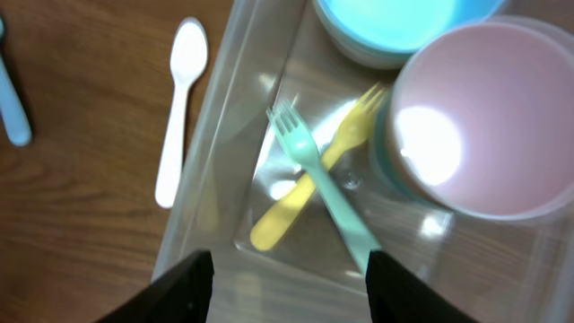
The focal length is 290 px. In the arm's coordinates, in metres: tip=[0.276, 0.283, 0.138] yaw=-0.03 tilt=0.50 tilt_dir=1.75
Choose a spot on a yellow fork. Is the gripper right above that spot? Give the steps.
Yellow fork: at (273, 223)
Spot straight below the gripper: (305, 213)
Gap right in the image ~ -0.025 m
Gap up in the image ~ -0.008 m
Image right, in the arm's axes = (cos(yaw), sin(yaw)) = (cos(-0.03), sin(-0.03)) = (1.000, -0.030)
Image up, in the arm's axes = (-sin(yaw), cos(yaw)) = (0.030, 1.000)
Move = gap right * image right + gap up * image up = -0.025 * (1.000, -0.030) + (-0.008) * (0.030, 1.000) = (-0.025, -0.007) m
Target = tip + move = (0.276, 0.283) + (-0.025, -0.007) = (0.251, 0.276) m
Distance to move = sqrt((-0.025)**2 + (-0.007)**2) = 0.026 m
Lined up (within 0.02 m)? 0.026 >= 0.02, so no
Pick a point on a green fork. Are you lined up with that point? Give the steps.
Green fork: at (288, 124)
Spot straight below the gripper: (305, 213)
Gap right in the image ~ -0.013 m
Gap up in the image ~ 0.073 m
Image right, in the arm's axes = (cos(yaw), sin(yaw)) = (cos(-0.03), sin(-0.03)) = (1.000, -0.030)
Image up, in the arm's axes = (-sin(yaw), cos(yaw)) = (0.030, 1.000)
Move = gap right * image right + gap up * image up = -0.013 * (1.000, -0.030) + 0.073 * (0.030, 1.000) = (-0.011, 0.073) m
Target = tip + move = (0.276, 0.283) + (-0.011, 0.073) = (0.265, 0.356) m
Distance to move = sqrt((-0.011)**2 + 0.073**2) = 0.074 m
Lined up (within 0.02 m)? 0.074 >= 0.02, so no
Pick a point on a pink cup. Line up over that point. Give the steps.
Pink cup: at (481, 111)
Spot straight below the gripper: (305, 213)
Gap right in the image ~ 0.072 m
Gap up in the image ~ 0.054 m
Image right, in the arm's axes = (cos(yaw), sin(yaw)) = (cos(-0.03), sin(-0.03)) = (1.000, -0.030)
Image up, in the arm's axes = (-sin(yaw), cos(yaw)) = (0.030, 1.000)
Move = gap right * image right + gap up * image up = 0.072 * (1.000, -0.030) + 0.054 * (0.030, 1.000) = (0.074, 0.052) m
Target = tip + move = (0.276, 0.283) + (0.074, 0.052) = (0.350, 0.335) m
Distance to move = sqrt(0.074**2 + 0.052**2) = 0.090 m
Lined up already (within 0.02 m)? 0.090 >= 0.02, so no
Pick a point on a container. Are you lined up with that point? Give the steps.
Container: at (497, 266)
Spot straight below the gripper: (305, 213)
Gap right in the image ~ 0.143 m
Gap up in the image ~ -0.037 m
Image right, in the arm's axes = (cos(yaw), sin(yaw)) = (cos(-0.03), sin(-0.03)) = (1.000, -0.030)
Image up, in the arm's axes = (-sin(yaw), cos(yaw)) = (0.030, 1.000)
Move = gap right * image right + gap up * image up = 0.143 * (1.000, -0.030) + (-0.037) * (0.030, 1.000) = (0.142, -0.041) m
Target = tip + move = (0.276, 0.283) + (0.142, -0.041) = (0.418, 0.242) m
Distance to move = sqrt(0.142**2 + (-0.041)**2) = 0.148 m
Lined up (within 0.02 m)? 0.148 >= 0.02, so no
